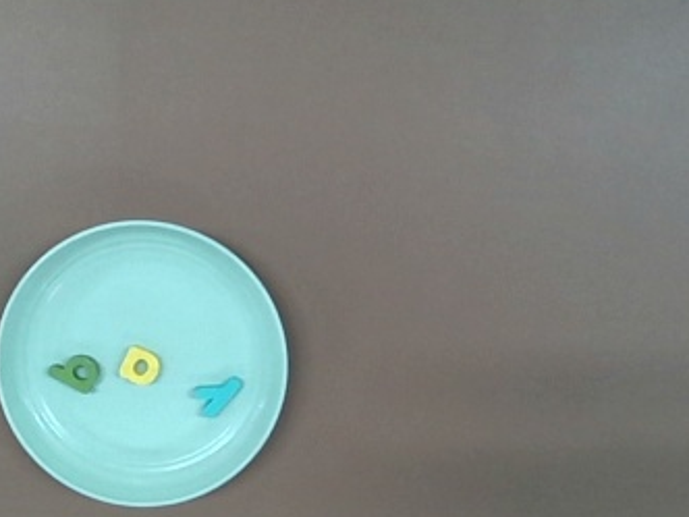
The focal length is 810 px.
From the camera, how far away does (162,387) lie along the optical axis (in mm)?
550

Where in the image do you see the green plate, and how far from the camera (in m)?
(102,457), 0.547 m

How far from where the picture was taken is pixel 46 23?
52.1cm

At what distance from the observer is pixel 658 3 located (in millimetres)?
568

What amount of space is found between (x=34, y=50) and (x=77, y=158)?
7.7 cm

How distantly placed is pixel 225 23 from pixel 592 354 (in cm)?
34.0

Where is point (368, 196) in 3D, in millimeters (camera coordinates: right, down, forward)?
(14, -42, 558)

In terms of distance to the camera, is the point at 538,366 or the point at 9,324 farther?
the point at 538,366

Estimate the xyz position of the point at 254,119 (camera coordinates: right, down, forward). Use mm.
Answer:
(-62, -93, 543)

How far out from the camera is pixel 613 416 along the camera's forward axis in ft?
1.946

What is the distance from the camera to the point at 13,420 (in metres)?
0.522

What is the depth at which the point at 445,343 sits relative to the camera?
57.4cm

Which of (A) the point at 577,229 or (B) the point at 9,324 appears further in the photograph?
(A) the point at 577,229

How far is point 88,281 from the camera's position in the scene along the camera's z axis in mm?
534

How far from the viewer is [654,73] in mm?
572

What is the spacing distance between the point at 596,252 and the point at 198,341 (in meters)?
0.281

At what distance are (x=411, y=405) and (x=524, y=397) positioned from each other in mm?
79

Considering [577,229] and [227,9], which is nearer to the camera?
[227,9]
